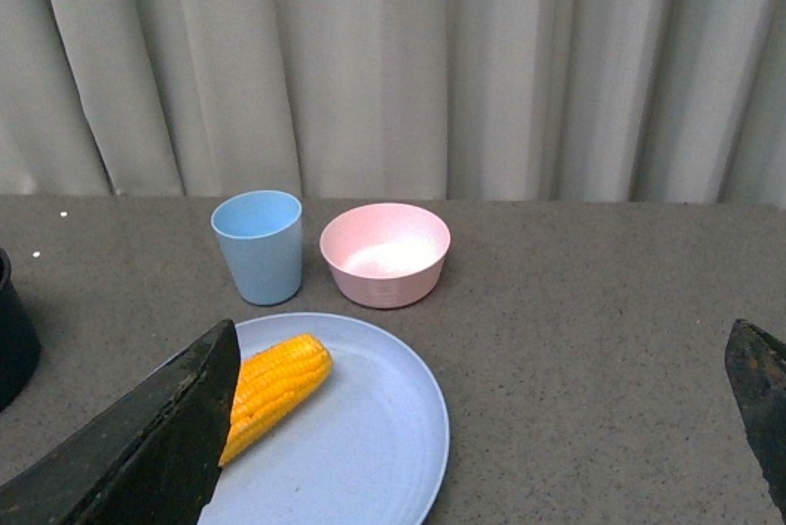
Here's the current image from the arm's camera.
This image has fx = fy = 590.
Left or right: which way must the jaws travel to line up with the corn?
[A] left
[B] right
[A]
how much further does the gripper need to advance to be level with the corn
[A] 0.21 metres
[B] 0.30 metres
[A]
